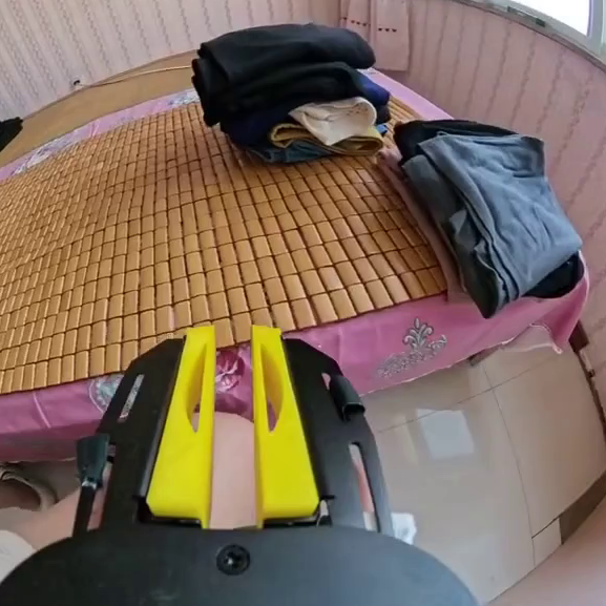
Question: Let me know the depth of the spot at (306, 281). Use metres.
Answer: 0.363

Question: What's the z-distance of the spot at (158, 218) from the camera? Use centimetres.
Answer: 43.1

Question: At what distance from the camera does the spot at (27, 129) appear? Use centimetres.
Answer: 91.5

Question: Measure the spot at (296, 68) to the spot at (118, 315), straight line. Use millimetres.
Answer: 454

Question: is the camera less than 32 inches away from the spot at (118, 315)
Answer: yes

